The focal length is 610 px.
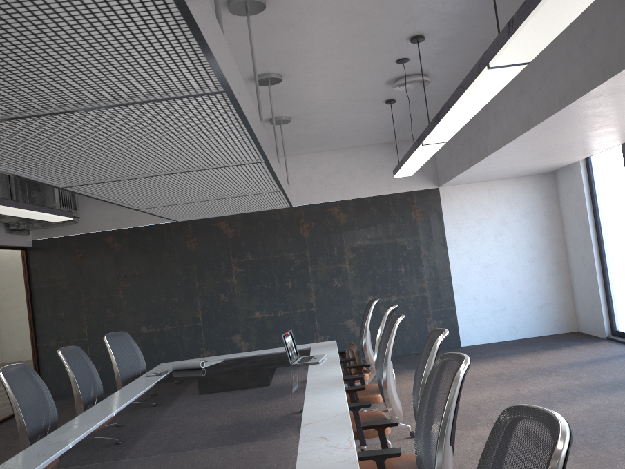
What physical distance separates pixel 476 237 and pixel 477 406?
4.14 meters

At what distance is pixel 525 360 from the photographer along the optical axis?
7855mm

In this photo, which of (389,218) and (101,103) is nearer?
(101,103)

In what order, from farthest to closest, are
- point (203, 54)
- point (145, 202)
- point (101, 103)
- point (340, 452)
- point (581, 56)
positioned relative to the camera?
point (145, 202) → point (581, 56) → point (340, 452) → point (101, 103) → point (203, 54)

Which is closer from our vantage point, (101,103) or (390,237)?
(101,103)

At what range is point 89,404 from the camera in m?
5.26

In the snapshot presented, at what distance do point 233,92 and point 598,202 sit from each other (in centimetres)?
752

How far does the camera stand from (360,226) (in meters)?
9.70

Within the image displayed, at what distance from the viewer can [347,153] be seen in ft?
32.0

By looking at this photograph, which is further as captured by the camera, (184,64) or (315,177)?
(315,177)

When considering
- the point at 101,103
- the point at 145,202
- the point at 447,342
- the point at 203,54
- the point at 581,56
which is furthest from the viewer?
the point at 447,342

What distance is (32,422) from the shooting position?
426cm

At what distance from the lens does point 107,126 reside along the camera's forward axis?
8.82 feet

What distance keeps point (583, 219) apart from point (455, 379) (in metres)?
7.46

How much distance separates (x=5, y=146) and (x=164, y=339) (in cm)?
720

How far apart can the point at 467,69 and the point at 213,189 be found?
9.64 feet

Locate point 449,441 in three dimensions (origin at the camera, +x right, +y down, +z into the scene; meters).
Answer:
(0.49, 0.75, 2.20)

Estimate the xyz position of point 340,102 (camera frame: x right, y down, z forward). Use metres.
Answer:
(0.32, -1.48, 6.86)

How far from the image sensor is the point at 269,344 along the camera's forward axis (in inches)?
379

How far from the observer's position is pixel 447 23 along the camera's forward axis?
4.82m

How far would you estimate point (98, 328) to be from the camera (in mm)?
9688

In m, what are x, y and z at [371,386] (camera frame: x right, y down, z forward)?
(0.52, 1.34, 5.40)

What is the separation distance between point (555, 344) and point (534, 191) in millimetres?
2456
